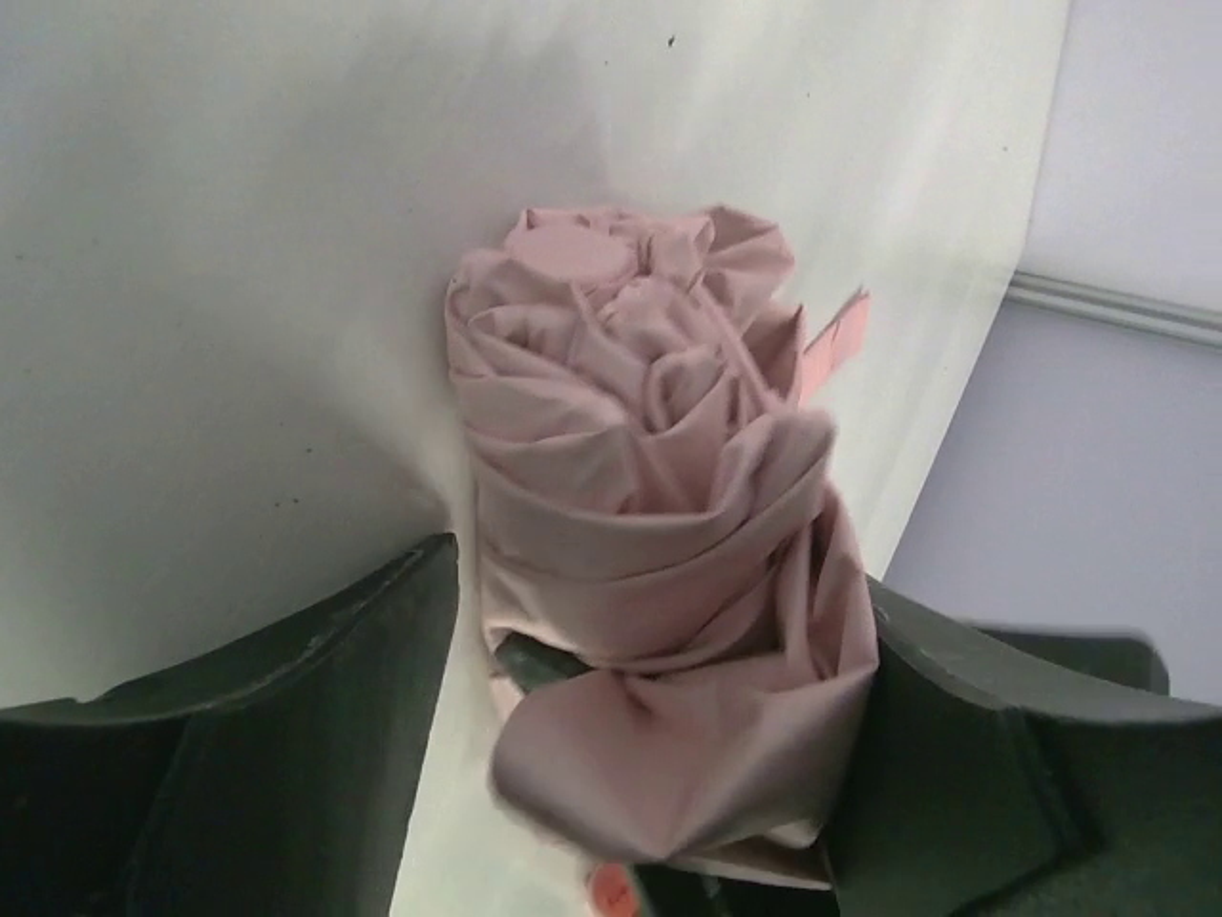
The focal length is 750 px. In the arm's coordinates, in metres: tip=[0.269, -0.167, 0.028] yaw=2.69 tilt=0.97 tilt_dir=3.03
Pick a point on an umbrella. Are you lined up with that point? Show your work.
Umbrella: at (652, 554)
Going straight down, the gripper lands at: (500, 501)
Offset right in the image: about -0.022 m (as if seen from straight overhead; perspective puts the point's pixel right of the landing spot)
Offset up in the image: about 0.028 m (as if seen from straight overhead; perspective puts the point's pixel below the landing spot)
Image right, in the arm's axes = (cos(yaw), sin(yaw)) = (cos(2.69), sin(2.69)) = (-0.900, 0.436)
Image up, in the arm's axes = (-sin(yaw), cos(yaw)) = (-0.436, -0.900)
Move = offset right * image right + offset up * image up = -0.022 * (-0.900, 0.436) + 0.028 * (-0.436, -0.900) = (0.008, -0.035) m
New position = tip + move = (0.269, -0.167) + (0.008, -0.035) = (0.277, -0.202) m
Length of the move = sqrt(0.008^2 + (-0.035)^2) = 0.036 m
Lined up (within 0.02 m)? 0.036 >= 0.02, so no
